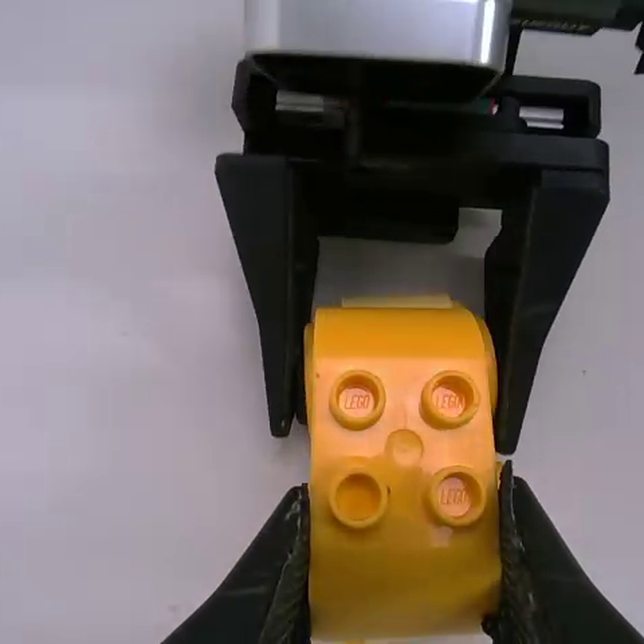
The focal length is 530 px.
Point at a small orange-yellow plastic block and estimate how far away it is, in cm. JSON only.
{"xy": [400, 379], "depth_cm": 9.4}
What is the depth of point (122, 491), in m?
0.16
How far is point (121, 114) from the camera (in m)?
0.23
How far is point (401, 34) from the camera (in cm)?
9.3
